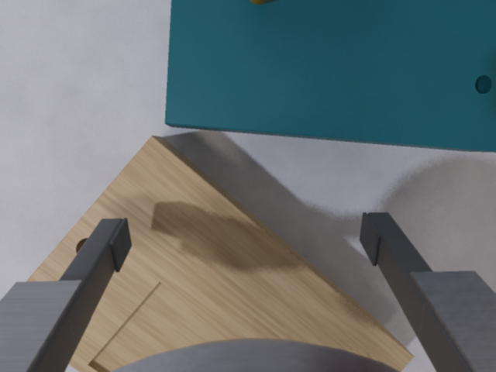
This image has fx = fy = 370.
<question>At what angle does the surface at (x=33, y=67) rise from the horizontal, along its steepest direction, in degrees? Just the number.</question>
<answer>0</answer>
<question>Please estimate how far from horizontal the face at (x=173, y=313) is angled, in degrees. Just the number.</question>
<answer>0</answer>
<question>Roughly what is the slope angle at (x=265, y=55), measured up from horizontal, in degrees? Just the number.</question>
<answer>0</answer>
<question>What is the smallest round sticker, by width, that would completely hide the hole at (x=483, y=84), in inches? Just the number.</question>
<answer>0.4</answer>
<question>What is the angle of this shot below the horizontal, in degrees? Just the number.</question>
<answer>80</answer>
